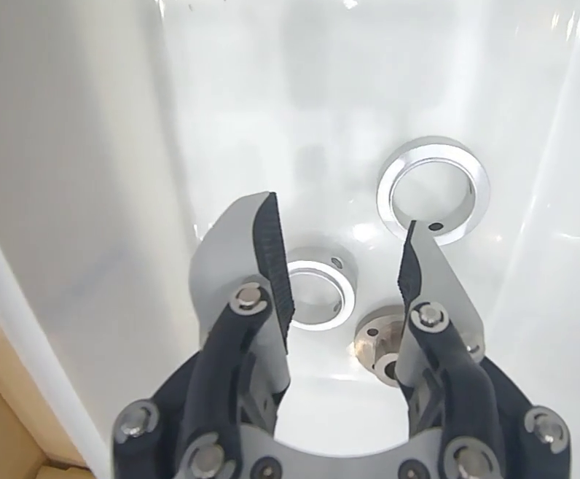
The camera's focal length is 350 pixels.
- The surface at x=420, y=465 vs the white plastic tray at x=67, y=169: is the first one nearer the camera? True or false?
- true
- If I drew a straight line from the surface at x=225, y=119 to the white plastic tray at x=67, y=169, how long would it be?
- roughly 7.4cm
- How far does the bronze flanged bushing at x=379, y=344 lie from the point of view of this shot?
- Estimated at 19.8cm.
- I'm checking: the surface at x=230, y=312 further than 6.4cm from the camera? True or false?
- true
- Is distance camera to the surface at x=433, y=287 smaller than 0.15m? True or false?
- true
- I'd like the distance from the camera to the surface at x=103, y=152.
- Looks like 18.1cm.
